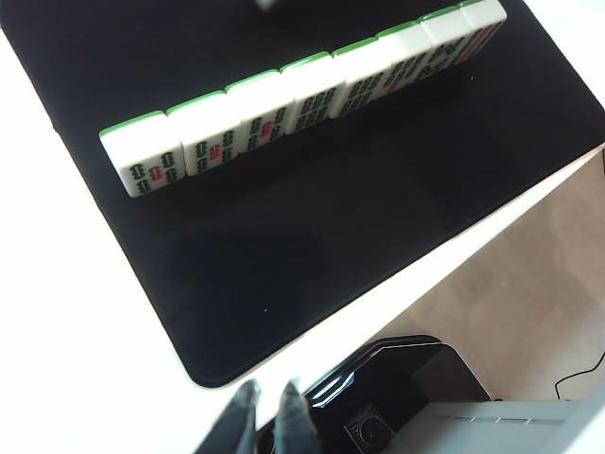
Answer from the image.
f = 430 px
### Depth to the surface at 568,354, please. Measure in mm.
roughly 1187 mm

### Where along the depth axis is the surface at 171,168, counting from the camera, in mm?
roughly 233 mm

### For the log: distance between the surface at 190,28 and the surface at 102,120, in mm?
roughly 85 mm

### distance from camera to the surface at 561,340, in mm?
roughly 1193 mm

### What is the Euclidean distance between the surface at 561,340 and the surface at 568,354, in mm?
roughly 41 mm

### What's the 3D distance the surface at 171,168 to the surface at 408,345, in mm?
roughly 820 mm

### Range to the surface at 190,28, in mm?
roughly 282 mm

